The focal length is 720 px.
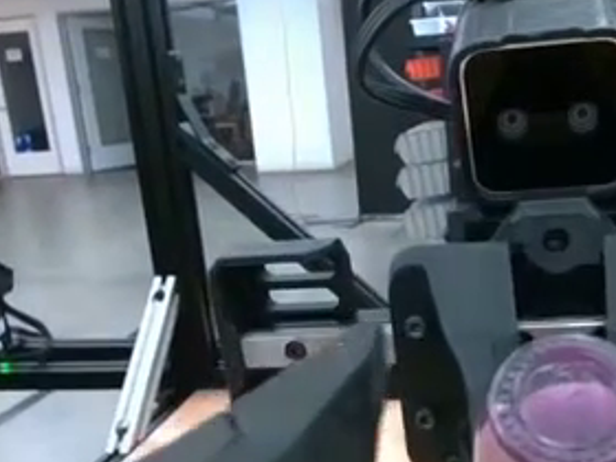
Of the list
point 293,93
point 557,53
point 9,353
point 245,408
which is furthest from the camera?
point 293,93

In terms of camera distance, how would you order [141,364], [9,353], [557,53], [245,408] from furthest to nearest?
[9,353]
[141,364]
[557,53]
[245,408]

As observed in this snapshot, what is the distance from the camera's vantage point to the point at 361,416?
0.294ft

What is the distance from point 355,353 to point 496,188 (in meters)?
0.102

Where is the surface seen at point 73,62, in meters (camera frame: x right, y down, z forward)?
(-1.572, -1.168, 5.376)

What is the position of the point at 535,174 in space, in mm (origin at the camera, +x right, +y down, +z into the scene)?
(59, -15, 179)

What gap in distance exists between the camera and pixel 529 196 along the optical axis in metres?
0.181

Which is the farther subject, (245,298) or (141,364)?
(141,364)

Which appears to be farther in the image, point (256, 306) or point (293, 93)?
point (293, 93)

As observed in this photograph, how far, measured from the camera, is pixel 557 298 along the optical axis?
0.558 feet

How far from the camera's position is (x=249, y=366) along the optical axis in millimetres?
196

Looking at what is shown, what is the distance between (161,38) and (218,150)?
100mm

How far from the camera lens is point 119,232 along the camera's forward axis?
4.748 metres

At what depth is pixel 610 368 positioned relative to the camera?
0.301 feet

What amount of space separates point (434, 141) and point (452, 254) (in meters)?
2.635

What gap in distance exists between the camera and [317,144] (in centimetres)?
534.5

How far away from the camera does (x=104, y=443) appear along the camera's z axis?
1.964ft

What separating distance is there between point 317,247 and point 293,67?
17.049ft

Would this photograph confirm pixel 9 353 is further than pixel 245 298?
Yes

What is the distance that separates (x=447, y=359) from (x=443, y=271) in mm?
20

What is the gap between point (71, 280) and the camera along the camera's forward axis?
383.6 centimetres

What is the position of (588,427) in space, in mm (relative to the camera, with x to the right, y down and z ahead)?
(38, 27, 90)

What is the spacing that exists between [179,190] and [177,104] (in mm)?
71
